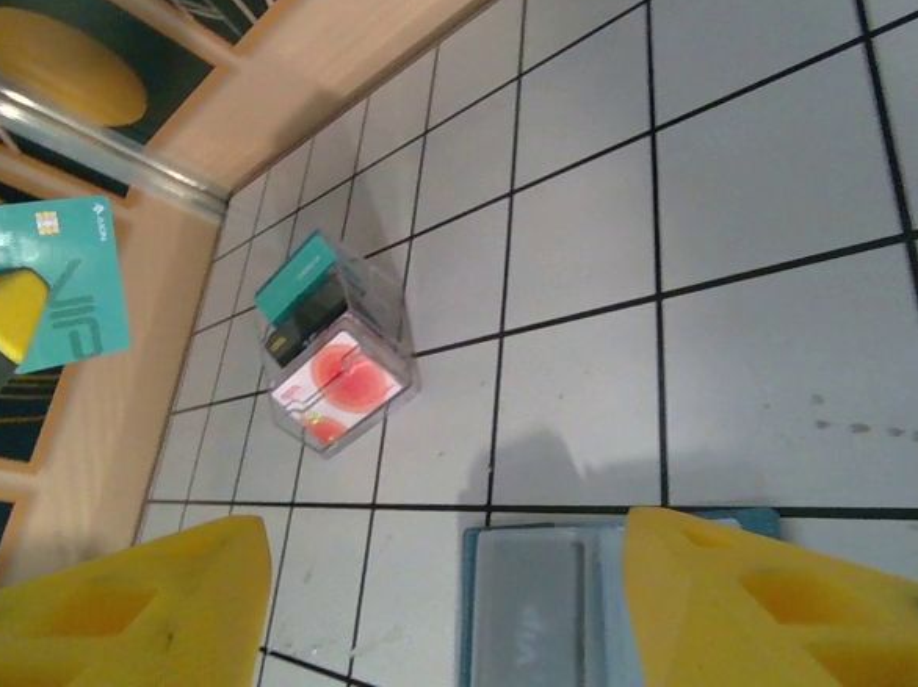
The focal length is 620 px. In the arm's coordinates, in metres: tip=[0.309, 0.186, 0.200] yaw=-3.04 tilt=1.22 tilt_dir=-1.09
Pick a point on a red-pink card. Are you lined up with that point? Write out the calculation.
Red-pink card: pixel (339, 382)
Spot straight below the gripper: (853, 638)
Offset right in the image ≈ -0.238 m
Offset up in the image ≈ 0.173 m
Image right, in the arm's axes = (cos(yaw), sin(yaw)) = (cos(-3.04), sin(-3.04)) = (-0.995, -0.101)
Image up, in the arm's axes = (-sin(yaw), cos(yaw)) = (0.101, -0.995)
Move = offset right * image right + offset up * image up = -0.238 * (-0.995, -0.101) + 0.173 * (0.101, -0.995) = (0.254, -0.148) m
New position = tip + move = (0.309, 0.186) + (0.254, -0.148) = (0.563, 0.038) m
Distance to move = sqrt(0.254^2 + (-0.148)^2) = 0.294 m
Lined up (within 0.02 m)? 0.294 >= 0.02, so no
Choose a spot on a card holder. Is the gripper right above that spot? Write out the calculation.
Card holder: pixel (555, 612)
Spot straight below the gripper: (853, 638)
Offset right in the image ≈ -0.107 m
Offset up in the image ≈ 0.020 m
Image right, in the arm's axes = (cos(yaw), sin(yaw)) = (cos(-3.04), sin(-3.04)) = (-0.995, -0.101)
Image up, in the arm's axes = (-sin(yaw), cos(yaw)) = (0.101, -0.995)
Move = offset right * image right + offset up * image up = -0.107 * (-0.995, -0.101) + 0.020 * (0.101, -0.995) = (0.108, -0.009) m
New position = tip + move = (0.309, 0.186) + (0.108, -0.009) = (0.417, 0.177) m
Distance to move = sqrt(0.108^2 + (-0.009)^2) = 0.108 m
Lined up (within 0.02 m)? 0.108 >= 0.02, so no
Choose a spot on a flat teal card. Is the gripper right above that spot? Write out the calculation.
Flat teal card: pixel (61, 299)
Spot straight below the gripper: (853, 638)
Offset right in the image ≈ -0.218 m
Offset up in the image ≈ 0.147 m
Image right, in the arm's axes = (cos(yaw), sin(yaw)) = (cos(-3.04), sin(-3.04)) = (-0.995, -0.101)
Image up, in the arm's axes = (-sin(yaw), cos(yaw)) = (0.101, -0.995)
Move = offset right * image right + offset up * image up = -0.218 * (-0.995, -0.101) + 0.147 * (0.101, -0.995) = (0.232, -0.124) m
New position = tip + move = (0.309, 0.186) + (0.232, -0.124) = (0.541, 0.062) m
Distance to move = sqrt(0.232^2 + (-0.124)^2) = 0.263 m
Lined up (within 0.02 m)? 0.263 >= 0.02, so no
